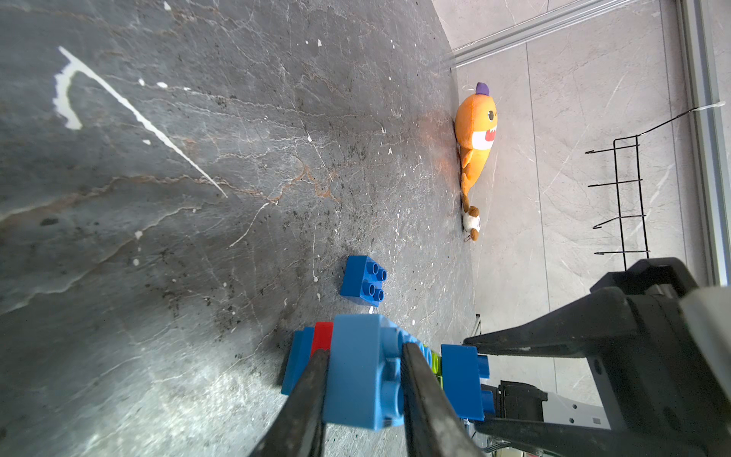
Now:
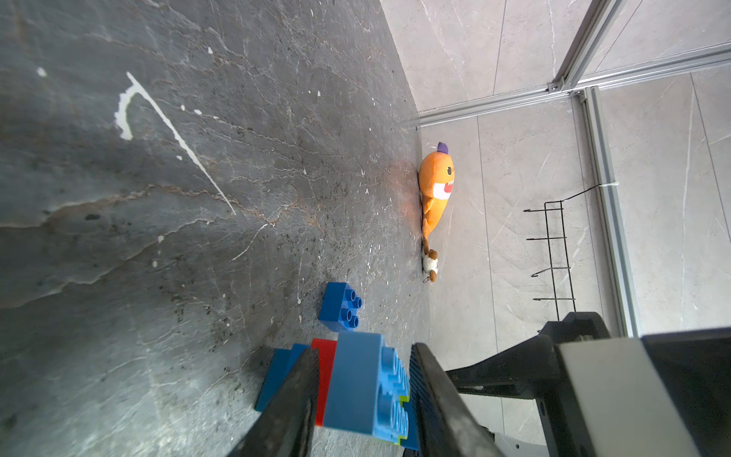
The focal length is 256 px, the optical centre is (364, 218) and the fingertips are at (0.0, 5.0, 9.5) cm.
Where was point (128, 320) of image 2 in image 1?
[115, 323]
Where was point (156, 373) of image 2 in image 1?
[157, 370]
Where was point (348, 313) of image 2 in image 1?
[370, 288]
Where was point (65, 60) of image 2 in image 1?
out of view
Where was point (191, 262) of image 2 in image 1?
[180, 255]
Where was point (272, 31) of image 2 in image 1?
out of view
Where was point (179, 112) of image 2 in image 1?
[137, 89]
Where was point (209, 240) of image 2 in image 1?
[198, 229]
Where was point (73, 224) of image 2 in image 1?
[27, 233]
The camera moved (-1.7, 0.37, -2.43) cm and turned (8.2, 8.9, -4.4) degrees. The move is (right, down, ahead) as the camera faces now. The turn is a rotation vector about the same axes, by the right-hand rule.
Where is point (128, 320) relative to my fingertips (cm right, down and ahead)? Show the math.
Match in image 1: (115, 323)
Lens distortion: small
Without the rotation = (115, 323) rotated by (-8.2, -8.9, 4.4) degrees = (-15, 369)
Shift in x = -15 − 128 = -143 px
Pixels from centre = -15 − 364 = -379 px
Depth = (focal length × move right − pixels from centre × move ahead) / shift = (256 × (-1.7) − (-379) × (-2.43)) / (-143) = (-435.2 − 920.97) / (-143) = -1356.17 / (-143) = 9.5 cm
Right of the camera ≈ -8.8 cm
Down from the camera ≈ 3.6 cm
Offset = (right, down, depth) − fingertips = (-8.8, 3.6, 9.5) − (0.0, 5.0, 9.5) = (-8.8, -1.4, 0.0) cm
Between the fingers? no
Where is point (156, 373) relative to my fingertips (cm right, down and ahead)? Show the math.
Match in image 1: (157, 370)
Lens distortion: small
Without the rotation = (157, 370) rotated by (-8.2, -8.9, 4.4) degrees = (33, 435)
Shift in x = 33 − 156 = -123 px
Pixels from centre = 33 − 364 = -331 px
Depth = (focal length × move right − pixels from centre × move ahead) / shift = (256 × (-1.7) − (-331) × (-2.43)) / (-123) = (-435.2 − 804.33) / (-123) = -1239.53 / (-123) = 10.1 cm
Right of the camera ≈ -8.2 cm
Down from the camera ≈ 5.8 cm
Offset = (right, down, depth) − fingertips = (-8.2, 5.8, 10.1) − (0.0, 5.0, 9.5) = (-8.2, 0.8, 0.6) cm
Between the fingers? no
